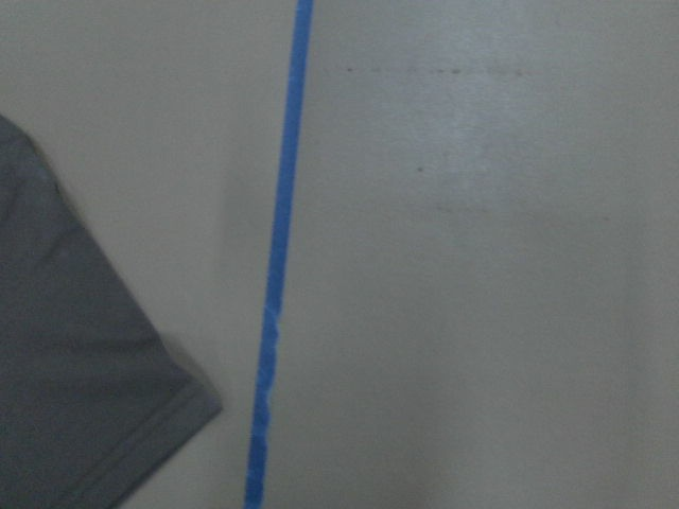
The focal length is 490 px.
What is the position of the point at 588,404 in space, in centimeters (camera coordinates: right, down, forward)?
(12.4, 7.6, 24.6)

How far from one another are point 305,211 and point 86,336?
0.471ft

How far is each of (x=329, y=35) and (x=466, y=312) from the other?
0.179 m

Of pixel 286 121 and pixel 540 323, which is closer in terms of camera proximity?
pixel 540 323

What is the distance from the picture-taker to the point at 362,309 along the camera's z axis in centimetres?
26.5

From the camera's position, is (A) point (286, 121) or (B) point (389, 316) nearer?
(B) point (389, 316)

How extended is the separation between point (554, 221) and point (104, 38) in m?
0.291

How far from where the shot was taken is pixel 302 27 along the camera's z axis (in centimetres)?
29.3

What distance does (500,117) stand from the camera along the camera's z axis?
10.72 inches

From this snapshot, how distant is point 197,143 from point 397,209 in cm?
12.4

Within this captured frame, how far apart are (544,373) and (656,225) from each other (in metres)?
0.097

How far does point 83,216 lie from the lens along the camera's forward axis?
0.291 m

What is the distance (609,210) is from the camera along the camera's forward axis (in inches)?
10.17

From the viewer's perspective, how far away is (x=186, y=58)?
0.299m

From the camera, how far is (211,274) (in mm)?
277

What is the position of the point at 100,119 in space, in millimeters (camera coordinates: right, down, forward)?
(-147, -82, 300)

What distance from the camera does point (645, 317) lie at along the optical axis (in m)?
0.248

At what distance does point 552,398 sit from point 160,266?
0.731ft

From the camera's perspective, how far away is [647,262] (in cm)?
25.0

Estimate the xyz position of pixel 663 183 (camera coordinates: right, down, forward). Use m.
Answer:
(0.170, -0.036, 0.257)
